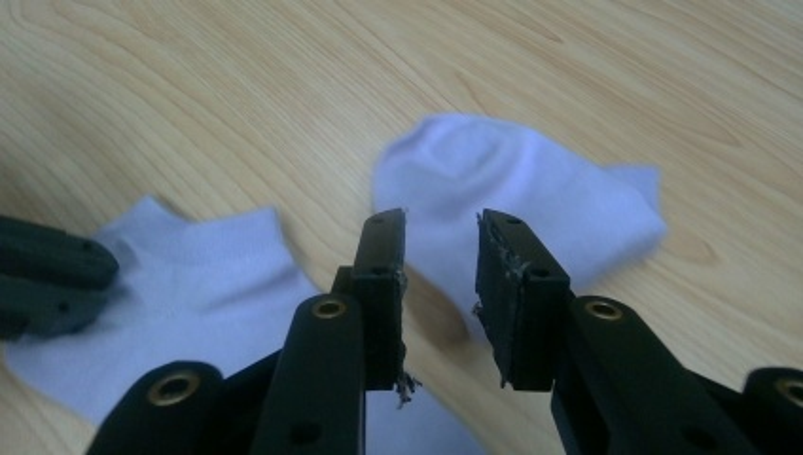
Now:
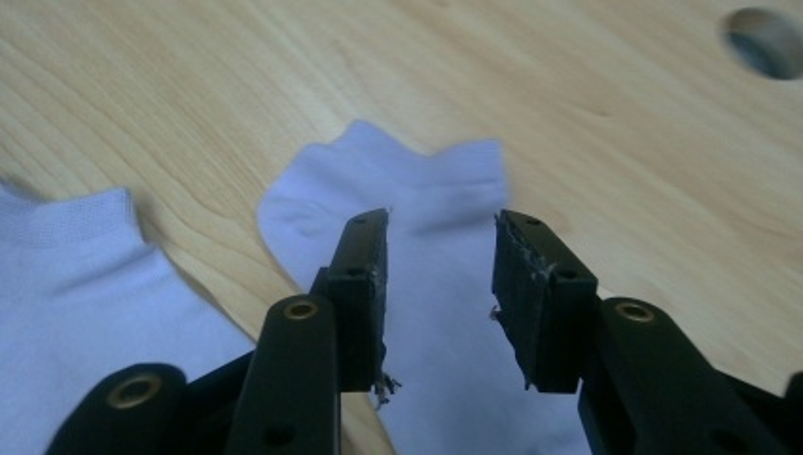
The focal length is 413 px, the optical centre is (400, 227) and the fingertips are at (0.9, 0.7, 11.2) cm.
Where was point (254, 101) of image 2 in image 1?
[384, 127]
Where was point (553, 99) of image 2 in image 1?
[680, 129]
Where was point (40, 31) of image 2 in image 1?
[187, 65]
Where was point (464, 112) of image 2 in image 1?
[591, 141]
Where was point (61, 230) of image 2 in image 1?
[213, 248]
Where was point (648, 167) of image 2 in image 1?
[793, 197]
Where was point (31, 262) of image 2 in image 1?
[184, 278]
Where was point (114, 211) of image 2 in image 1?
[263, 230]
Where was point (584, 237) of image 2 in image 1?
[736, 269]
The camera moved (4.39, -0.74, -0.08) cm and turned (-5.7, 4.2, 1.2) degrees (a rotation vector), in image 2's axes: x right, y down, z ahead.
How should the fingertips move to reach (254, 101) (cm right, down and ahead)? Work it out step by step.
Match in image 1: (384, 127)
Lens distortion: small
Corrected for the turn = (384, 127) rotated by (5.7, -4.2, -1.2) degrees = (350, 82)
Disparity in x = 350 - 254 = 96 px
Pixels from centre = 350 - 400 = -50 px
Depth = (focal length * move right - pixels from centre * move ahead) / disparity = (413 * 4.39 - (-50) * (-0.08)) / 96 = (1813.07 - 4) / 96 = 1809.07 / 96 = 18.8 cm
Right of the camera = (x - centre x) * depth / focal length = (254 - 400) * 18.8 / 413 = -6.6 cm
Down from the camera = (y - centre y) * depth / focal length = (101 - 227) * 18.8 / 413 = -5.7 cm
From the fingertips = (right, down, depth) - fingertips = (-6.6, -5.7, 18.8) - (0.9, 0.7, 11.2) = (-7.5, -6.4, 7.6) cm
Between the fingers? no
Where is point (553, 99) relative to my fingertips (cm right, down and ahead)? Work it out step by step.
Match in image 1: (680, 129)
Lens distortion: small
Corrected for the turn = (680, 129) rotated by (5.7, -4.2, -1.2) degrees = (643, 84)
Disparity in x = 643 - 553 = 90 px
Pixels from centre = 643 - 400 = 243 px
Depth = (focal length * move right - pixels from centre * move ahead) / disparity = (413 * 4.39 - 243 * (-0.08)) / 90 = (1813.07 - (-19.44)) / 90 = 1832.51 / 90 = 20.4 cm
Right of the camera = (x - centre x) * depth / focal length = (553 - 400) * 20.4 / 413 = 7.6 cm
Down from the camera = (y - centre y) * depth / focal length = (99 - 227) * 20.4 / 413 = -6.3 cm
From the fingertips = (right, down, depth) - fingertips = (7.6, -6.3, 20.4) - (0.9, 0.7, 11.2) = (6.7, -7.0, 9.2) cm
Between the fingers? no
